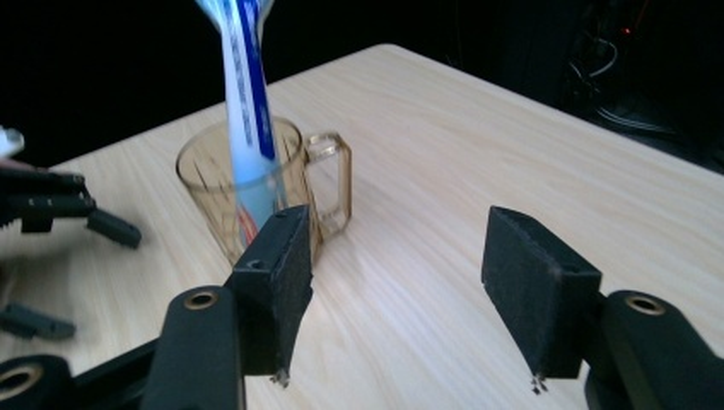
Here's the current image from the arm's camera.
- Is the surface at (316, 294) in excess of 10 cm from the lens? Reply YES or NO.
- YES
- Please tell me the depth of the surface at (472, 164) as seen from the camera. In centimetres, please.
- 35.5 cm
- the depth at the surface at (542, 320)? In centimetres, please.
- 7.4 cm
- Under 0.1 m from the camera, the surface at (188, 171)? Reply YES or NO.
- NO
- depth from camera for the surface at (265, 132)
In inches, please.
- 8.3 in
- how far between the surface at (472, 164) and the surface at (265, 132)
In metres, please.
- 0.215 m
